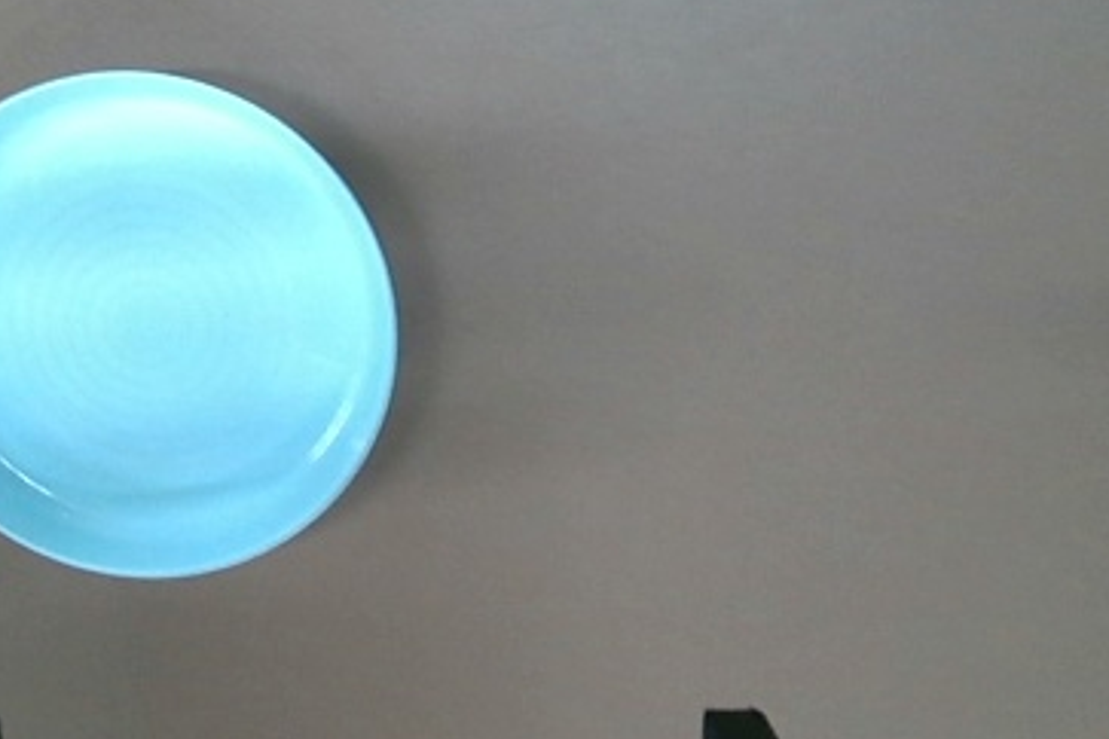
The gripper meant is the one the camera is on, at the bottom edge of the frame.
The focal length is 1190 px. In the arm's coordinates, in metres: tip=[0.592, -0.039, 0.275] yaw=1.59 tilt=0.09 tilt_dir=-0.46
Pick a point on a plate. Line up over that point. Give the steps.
Plate: at (142, 325)
Going straight down, the gripper lands at: (425, 320)
Error right in the picture ≈ -0.105 m
Error up in the picture ≈ -0.001 m
Picture right, in the arm's axes = (cos(yaw), sin(yaw)) = (cos(1.59), sin(1.59)) = (-0.019, 1.000)
Picture up, in the arm's axes = (-sin(yaw), cos(yaw)) = (-1.000, -0.019)
Move = error right × picture right + error up × picture up = -0.105 × (-0.019, 1.000) + (-0.001) × (-1.000, -0.019) = (0.003, -0.105) m
New position = tip + move = (0.592, -0.039) + (0.003, -0.105) = (0.595, -0.144) m
Distance to move = √(0.003² + (-0.105)²) = 0.105 m
Lined up already (within 0.02 m)? 0.105 ≥ 0.02, so no
